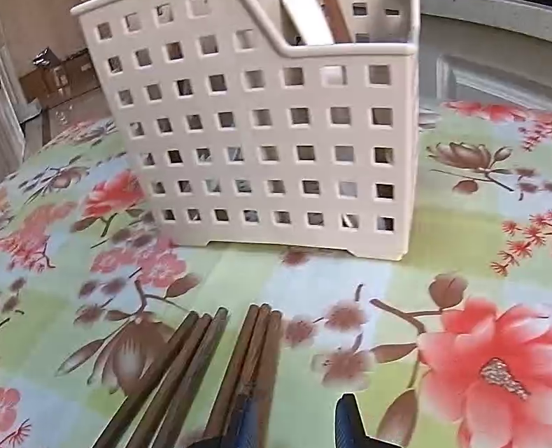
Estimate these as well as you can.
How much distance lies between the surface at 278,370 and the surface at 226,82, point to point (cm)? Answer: 12.3 cm.
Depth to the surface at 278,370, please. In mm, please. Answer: 168 mm.
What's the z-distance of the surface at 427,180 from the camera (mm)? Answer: 271 mm.
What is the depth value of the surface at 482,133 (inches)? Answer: 12.7 in.
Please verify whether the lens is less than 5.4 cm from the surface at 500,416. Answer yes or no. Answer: No.
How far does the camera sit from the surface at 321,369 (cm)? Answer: 16.6 cm.
